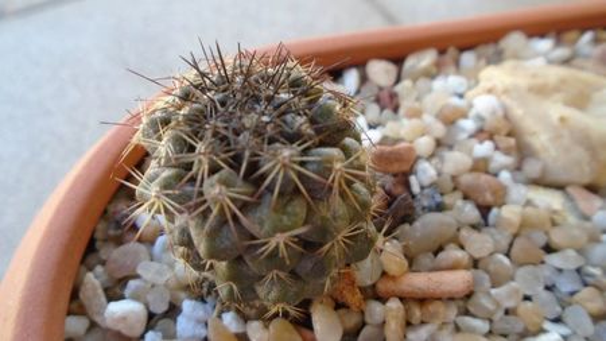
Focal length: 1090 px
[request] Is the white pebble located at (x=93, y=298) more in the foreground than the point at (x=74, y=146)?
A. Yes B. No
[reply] A. Yes
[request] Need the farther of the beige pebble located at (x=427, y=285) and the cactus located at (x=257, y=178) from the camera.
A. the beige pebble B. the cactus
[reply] A. the beige pebble
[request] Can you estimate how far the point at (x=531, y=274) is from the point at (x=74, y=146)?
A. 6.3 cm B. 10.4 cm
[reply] B. 10.4 cm
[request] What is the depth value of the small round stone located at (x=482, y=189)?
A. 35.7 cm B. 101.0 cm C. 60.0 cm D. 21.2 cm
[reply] D. 21.2 cm
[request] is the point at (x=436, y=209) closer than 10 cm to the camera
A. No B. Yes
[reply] A. No
